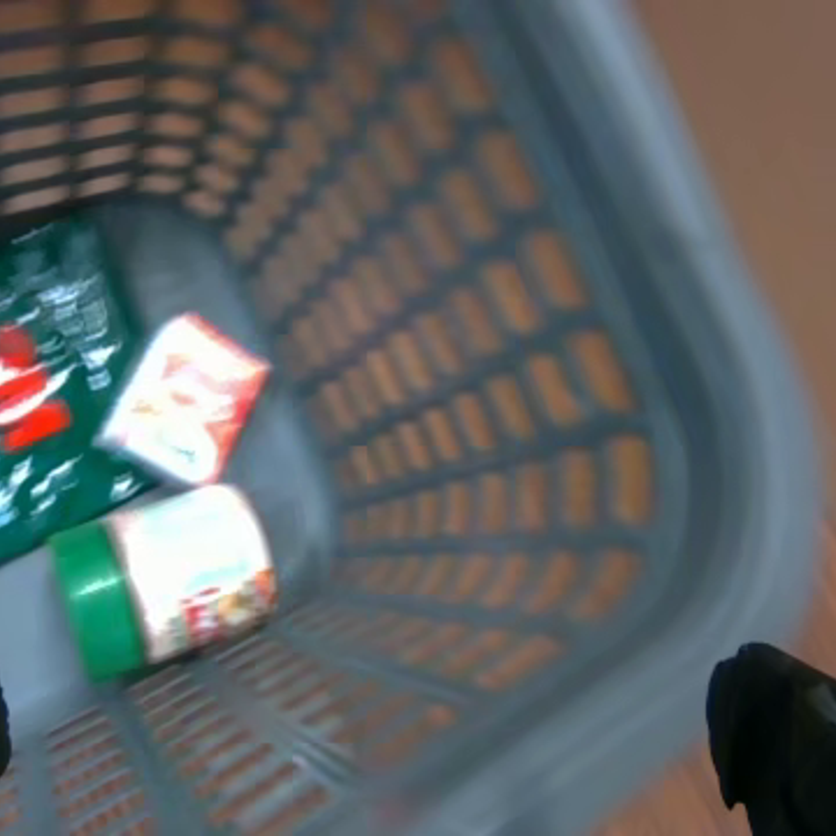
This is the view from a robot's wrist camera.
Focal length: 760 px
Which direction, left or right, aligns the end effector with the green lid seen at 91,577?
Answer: Relative to the gripper, the green lid seen at 91,577 is on the left.
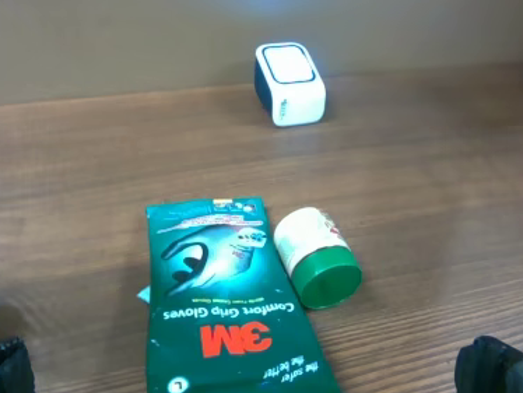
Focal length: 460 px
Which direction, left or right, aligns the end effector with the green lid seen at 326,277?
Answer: Relative to the gripper, the green lid seen at 326,277 is on the right.
